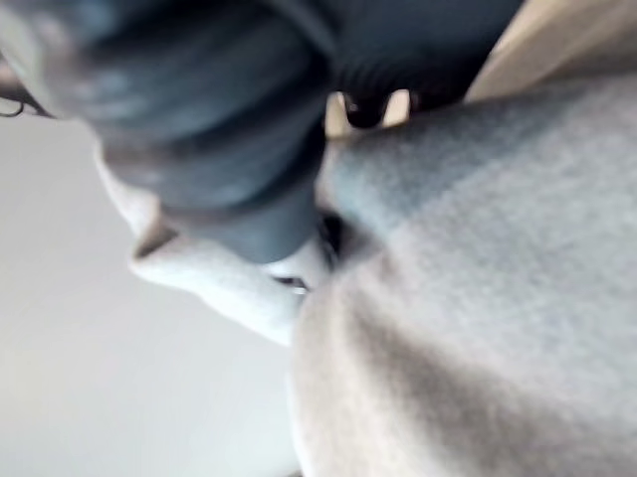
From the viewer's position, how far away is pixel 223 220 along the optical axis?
7.1cm

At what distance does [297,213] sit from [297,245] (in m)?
0.012

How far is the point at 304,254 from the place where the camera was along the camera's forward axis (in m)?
0.089

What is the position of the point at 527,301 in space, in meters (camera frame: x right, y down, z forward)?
(0.050, 0.012, 0.069)

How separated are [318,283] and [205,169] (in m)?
0.055

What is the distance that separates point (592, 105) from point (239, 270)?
0.307 ft

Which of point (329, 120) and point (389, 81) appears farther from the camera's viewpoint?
point (329, 120)

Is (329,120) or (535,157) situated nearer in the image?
(535,157)

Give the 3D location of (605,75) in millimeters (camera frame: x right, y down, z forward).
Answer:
(65, -38, 64)

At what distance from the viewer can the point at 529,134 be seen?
2.69 inches

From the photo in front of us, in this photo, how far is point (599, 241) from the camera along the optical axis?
0.062 m

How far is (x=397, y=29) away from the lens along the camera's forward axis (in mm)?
60

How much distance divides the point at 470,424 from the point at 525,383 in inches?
0.62

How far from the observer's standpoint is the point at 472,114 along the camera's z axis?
0.075 metres

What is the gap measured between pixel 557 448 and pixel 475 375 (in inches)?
0.78

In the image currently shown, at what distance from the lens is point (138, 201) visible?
103 millimetres

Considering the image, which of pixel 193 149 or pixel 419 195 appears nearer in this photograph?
pixel 193 149

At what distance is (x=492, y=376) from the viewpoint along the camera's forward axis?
7.2 centimetres

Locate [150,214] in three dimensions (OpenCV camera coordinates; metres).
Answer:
(-0.053, -0.011, 0.101)

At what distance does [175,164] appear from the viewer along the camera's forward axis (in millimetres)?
62

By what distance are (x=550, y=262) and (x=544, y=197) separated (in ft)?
0.049
